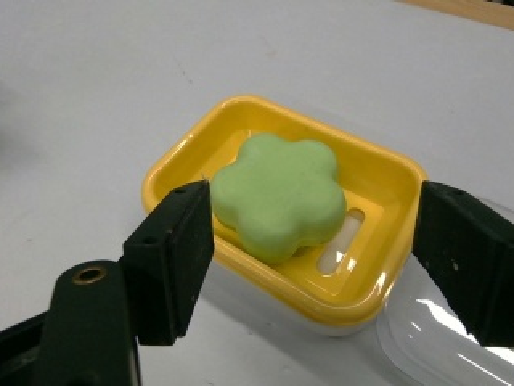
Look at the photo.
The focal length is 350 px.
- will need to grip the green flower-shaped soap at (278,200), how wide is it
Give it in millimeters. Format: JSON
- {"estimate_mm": 60}
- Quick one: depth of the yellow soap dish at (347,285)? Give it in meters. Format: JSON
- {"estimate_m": 0.168}
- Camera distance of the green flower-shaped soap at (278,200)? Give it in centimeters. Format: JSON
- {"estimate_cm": 15.4}
